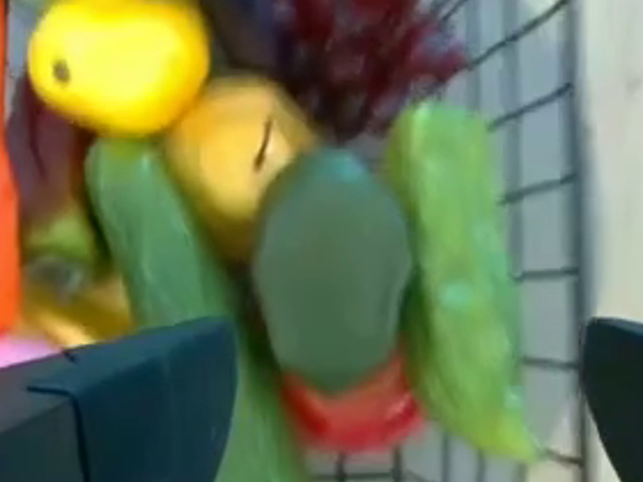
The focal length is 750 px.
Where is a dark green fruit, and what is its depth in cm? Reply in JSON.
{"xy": [331, 258], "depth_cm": 21.9}
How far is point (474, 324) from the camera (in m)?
0.231
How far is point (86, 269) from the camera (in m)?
0.248
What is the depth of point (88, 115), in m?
0.239
